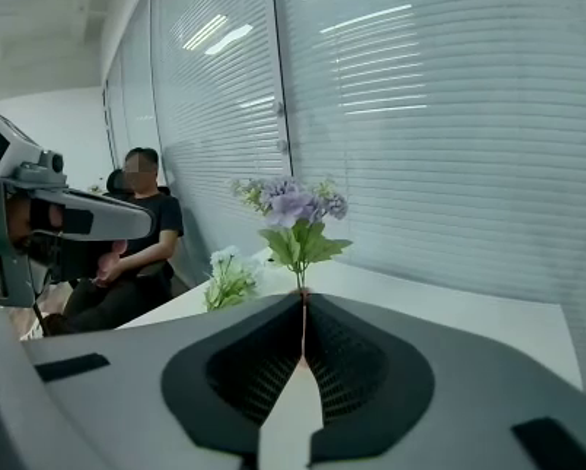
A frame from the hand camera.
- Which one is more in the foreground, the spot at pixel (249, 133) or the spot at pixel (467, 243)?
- The spot at pixel (467, 243)
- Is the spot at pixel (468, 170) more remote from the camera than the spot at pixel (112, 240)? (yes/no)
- Yes
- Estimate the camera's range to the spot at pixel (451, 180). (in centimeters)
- 36.0 cm
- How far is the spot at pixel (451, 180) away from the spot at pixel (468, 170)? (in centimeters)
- 4.0 cm
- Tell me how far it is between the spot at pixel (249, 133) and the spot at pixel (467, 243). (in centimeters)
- 67.5 cm
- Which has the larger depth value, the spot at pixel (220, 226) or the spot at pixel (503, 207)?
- The spot at pixel (220, 226)
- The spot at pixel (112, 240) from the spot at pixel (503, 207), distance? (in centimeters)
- 57.4 cm
